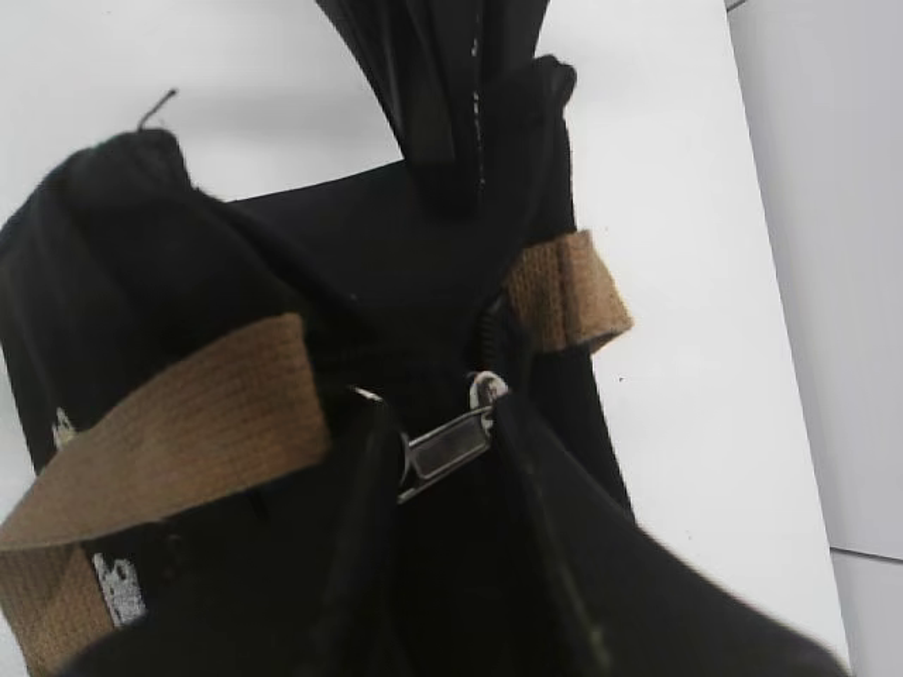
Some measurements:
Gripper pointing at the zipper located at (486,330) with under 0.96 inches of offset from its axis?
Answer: yes
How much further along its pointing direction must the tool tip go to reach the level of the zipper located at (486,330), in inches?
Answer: around 1.3 inches
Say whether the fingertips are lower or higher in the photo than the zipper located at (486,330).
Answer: lower
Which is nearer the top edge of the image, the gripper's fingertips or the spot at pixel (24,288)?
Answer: the spot at pixel (24,288)
